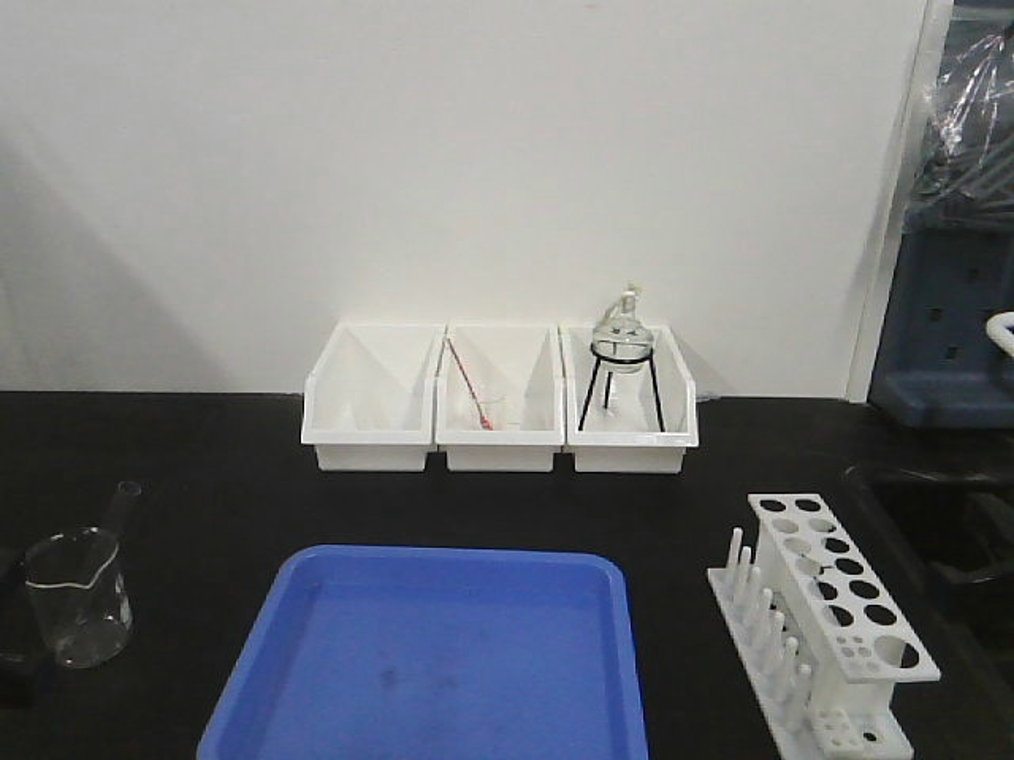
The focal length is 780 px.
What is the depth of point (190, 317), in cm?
111.6
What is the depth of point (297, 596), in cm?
74.3
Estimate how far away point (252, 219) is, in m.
1.053
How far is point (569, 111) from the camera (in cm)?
98.6
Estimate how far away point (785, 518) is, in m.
0.736
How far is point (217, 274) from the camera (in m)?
1.087
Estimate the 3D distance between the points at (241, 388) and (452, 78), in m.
0.540
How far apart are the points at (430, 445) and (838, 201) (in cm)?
62.6
